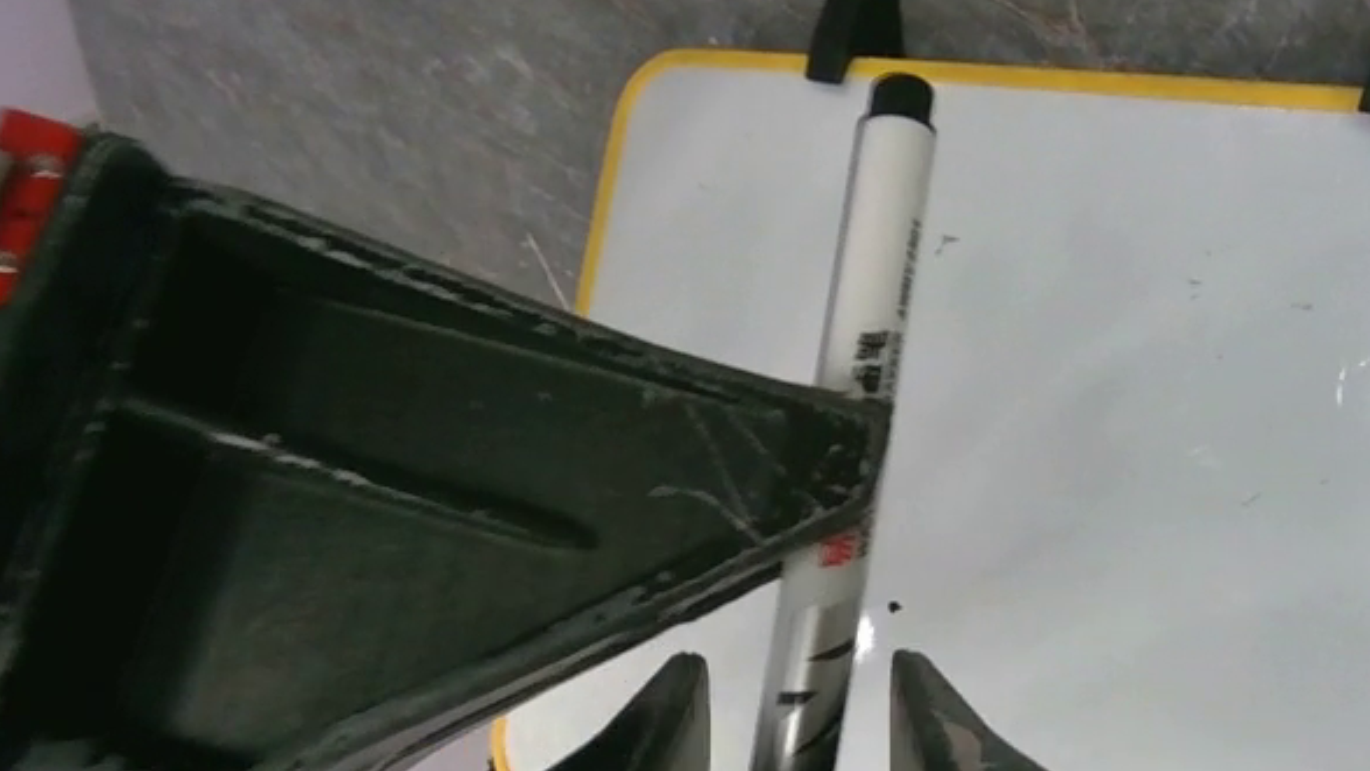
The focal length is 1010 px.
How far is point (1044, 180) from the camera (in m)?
0.276
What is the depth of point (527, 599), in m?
0.113
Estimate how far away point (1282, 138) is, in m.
0.246
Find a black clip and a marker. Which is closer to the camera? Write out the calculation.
Black clip: at (858, 26), depth ≈ 30.2 cm
Marker: at (804, 695), depth ≈ 11.5 cm
Comparison: 11.5 < 30.2
Answer: marker
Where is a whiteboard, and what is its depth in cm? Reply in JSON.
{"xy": [1333, 515], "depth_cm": 24.2}
